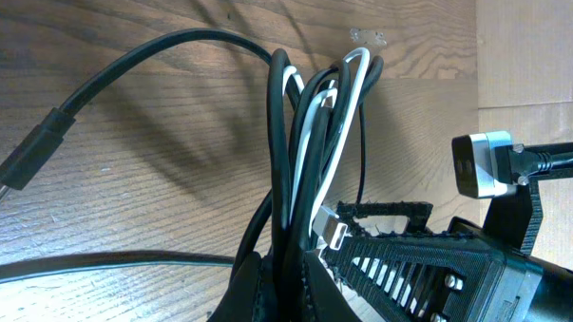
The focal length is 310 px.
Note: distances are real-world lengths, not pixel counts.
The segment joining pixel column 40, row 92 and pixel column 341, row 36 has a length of 26.8 cm.
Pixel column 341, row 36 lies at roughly 32.2 cm from the camera.
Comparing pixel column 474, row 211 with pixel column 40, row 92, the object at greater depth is pixel column 474, row 211.
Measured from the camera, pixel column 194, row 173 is 20.5 cm away.
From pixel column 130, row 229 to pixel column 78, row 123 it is 6.4 cm.
